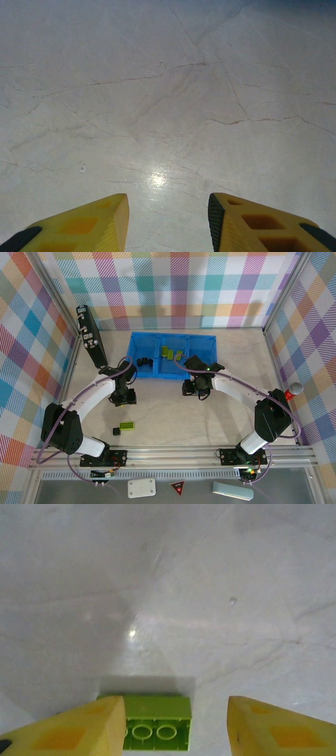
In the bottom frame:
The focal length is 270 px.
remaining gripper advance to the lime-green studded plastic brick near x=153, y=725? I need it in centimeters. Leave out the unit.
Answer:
5.7
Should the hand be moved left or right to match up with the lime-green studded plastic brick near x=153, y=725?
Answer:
left
